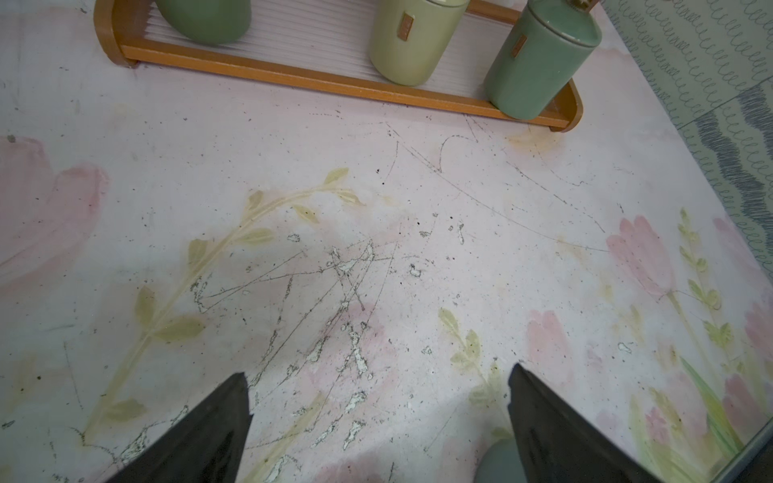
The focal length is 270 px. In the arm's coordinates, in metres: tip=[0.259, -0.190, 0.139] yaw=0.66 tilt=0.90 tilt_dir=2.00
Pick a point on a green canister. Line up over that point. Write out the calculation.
Green canister: pixel (554, 37)
Where the gripper would land: (334, 370)
Offset right in the picture ≈ 0.168 m
Offset up in the picture ≈ 0.261 m
Picture right, in the arm's axes = (cos(yaw), sin(yaw)) = (cos(0.66), sin(0.66)) = (0.790, 0.613)
Picture up, in the arm's axes = (-sin(yaw), cos(yaw)) = (-0.613, 0.790)
Move = offset right · picture right + offset up · picture up = 0.168 · (0.790, 0.613) + 0.261 · (-0.613, 0.790) = (-0.027, 0.309) m
New position = tip + move = (0.259, -0.190) + (-0.027, 0.309) = (0.232, 0.119) m
Distance to move = √((-0.027)² + 0.309²) = 0.310 m
Already lined up (within 0.02 m)? 0.310 ≥ 0.02, so no
